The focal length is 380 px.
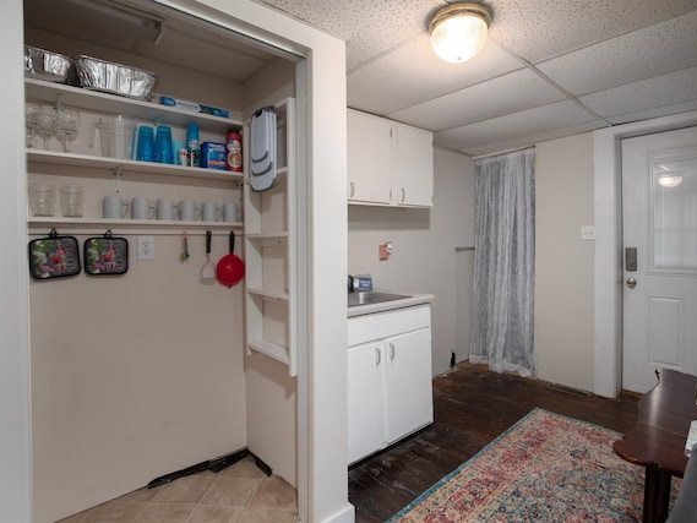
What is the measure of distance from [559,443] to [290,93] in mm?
2600

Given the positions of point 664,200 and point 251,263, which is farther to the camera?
point 664,200

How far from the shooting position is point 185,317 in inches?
84.6

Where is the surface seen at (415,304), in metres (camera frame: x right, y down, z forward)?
(0.45, 0.29, 2.51)

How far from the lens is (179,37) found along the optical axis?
180 centimetres

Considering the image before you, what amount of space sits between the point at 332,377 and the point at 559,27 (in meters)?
1.84

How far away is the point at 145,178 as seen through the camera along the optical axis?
201 cm

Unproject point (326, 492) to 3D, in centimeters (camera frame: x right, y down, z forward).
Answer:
(-10, 104, 170)

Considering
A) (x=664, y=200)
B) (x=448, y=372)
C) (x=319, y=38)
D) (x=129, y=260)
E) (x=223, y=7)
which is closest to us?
(x=223, y=7)

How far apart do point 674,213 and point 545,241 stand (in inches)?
37.1

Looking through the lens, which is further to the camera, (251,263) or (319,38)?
(251,263)

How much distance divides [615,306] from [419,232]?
172 centimetres

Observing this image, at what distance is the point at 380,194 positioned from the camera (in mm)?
2689

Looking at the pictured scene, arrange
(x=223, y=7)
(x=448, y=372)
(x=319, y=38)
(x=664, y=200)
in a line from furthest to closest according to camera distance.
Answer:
(x=448, y=372)
(x=664, y=200)
(x=319, y=38)
(x=223, y=7)

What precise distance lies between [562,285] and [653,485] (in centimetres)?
235

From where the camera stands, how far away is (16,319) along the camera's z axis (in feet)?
3.39

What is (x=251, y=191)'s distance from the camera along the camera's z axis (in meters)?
2.16

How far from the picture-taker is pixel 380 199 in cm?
269

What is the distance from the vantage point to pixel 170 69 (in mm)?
2077

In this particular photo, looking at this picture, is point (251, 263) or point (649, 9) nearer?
point (649, 9)

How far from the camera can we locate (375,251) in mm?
3073

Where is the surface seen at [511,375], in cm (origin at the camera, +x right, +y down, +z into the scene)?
(159, 111, 361)

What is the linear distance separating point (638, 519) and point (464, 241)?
266 centimetres
